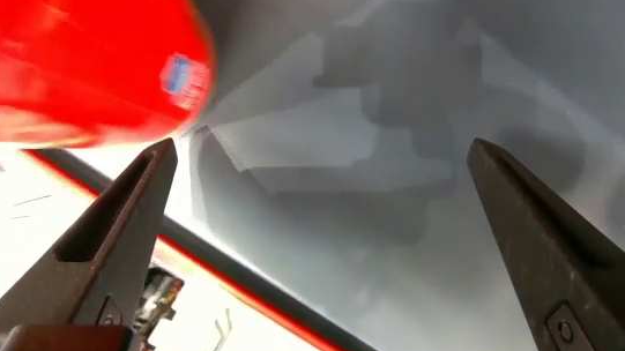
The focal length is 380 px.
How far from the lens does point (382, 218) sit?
150mm

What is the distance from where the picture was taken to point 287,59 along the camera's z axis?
5.47 inches

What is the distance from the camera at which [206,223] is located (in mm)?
152

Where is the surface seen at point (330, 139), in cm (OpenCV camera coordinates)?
(0.7, -1.4, 14.4)

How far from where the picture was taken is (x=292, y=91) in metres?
0.140

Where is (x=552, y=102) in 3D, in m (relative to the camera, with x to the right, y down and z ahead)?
(0.096, -0.030, 0.156)

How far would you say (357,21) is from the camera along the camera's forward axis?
142mm

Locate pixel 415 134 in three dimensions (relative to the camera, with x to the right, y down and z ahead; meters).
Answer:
(0.039, -0.016, 0.148)

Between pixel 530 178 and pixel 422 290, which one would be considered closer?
pixel 530 178

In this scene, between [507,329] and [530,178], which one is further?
[507,329]

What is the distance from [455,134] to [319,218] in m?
0.063

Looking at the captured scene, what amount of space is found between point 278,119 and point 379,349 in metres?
0.104

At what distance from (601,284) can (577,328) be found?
0.035 ft

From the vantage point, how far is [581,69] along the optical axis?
0.157 meters

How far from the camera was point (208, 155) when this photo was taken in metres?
0.146

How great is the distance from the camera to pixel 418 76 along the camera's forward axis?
147 mm

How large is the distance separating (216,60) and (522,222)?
0.112 m

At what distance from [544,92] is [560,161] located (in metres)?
0.028

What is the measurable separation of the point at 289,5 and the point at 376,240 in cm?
9.6

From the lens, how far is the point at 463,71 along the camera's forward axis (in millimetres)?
149
